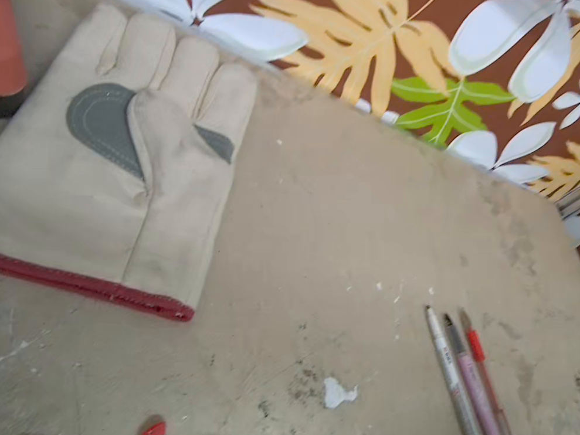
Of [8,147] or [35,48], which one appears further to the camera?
[35,48]

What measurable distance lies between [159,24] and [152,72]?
0.056 metres

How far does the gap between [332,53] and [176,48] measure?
0.189 metres

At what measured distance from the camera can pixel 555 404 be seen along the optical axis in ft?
1.290

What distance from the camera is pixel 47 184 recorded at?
0.272 m

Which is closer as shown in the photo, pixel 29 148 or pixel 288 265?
pixel 29 148

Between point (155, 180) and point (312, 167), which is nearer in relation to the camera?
point (155, 180)

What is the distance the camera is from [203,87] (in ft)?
1.226

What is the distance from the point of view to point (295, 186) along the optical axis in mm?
383

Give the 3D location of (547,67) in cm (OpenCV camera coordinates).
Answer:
(34.9, -19.2, 49.7)

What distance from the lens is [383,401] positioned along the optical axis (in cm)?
30.2

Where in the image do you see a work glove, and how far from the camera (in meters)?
[108, 166], 0.295 meters

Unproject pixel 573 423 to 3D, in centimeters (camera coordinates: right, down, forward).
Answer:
(32.9, 22.5, 39.2)

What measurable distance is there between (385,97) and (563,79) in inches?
10.12

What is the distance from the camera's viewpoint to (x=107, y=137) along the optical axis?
12.03 inches

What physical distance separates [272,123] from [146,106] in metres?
0.126

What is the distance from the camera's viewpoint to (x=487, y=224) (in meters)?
0.517

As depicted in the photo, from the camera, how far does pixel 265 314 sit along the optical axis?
0.298 m
